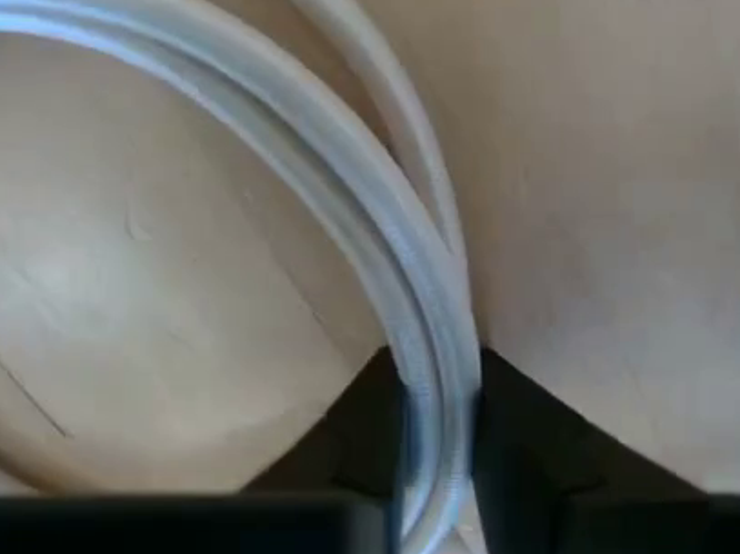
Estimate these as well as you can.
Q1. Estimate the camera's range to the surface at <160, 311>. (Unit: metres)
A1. 0.111

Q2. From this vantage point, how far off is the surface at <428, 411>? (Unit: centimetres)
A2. 9.6

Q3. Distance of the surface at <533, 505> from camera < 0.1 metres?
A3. yep

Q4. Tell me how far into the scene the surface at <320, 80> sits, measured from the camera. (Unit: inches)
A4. 3.3

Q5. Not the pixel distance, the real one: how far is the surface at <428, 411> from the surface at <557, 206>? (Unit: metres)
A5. 0.039

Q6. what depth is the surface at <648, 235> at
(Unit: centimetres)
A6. 9.1

